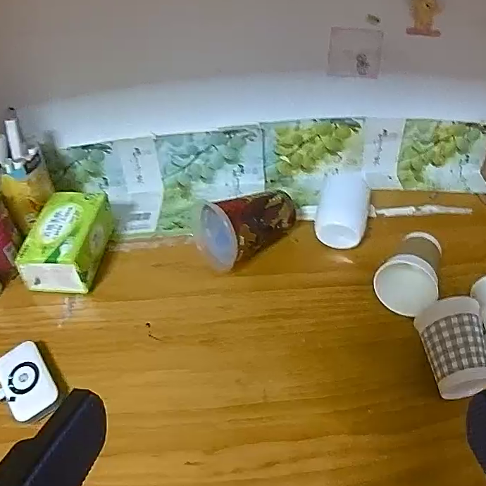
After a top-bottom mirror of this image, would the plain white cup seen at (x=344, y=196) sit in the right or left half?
Right

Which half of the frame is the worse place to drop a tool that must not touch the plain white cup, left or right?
Right

